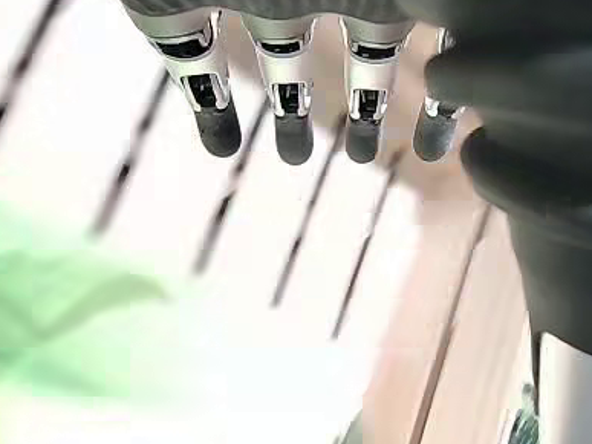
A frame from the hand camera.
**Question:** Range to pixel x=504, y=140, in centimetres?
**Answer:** About 6.3 centimetres.

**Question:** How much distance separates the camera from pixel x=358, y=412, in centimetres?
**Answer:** About 49.8 centimetres.

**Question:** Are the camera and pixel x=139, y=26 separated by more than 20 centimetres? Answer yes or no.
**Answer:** No.

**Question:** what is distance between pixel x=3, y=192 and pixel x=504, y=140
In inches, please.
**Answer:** About 14.0 inches.

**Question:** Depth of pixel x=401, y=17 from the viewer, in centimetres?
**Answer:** About 9.5 centimetres.

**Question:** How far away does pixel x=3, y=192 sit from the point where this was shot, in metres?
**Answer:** About 0.339 metres.

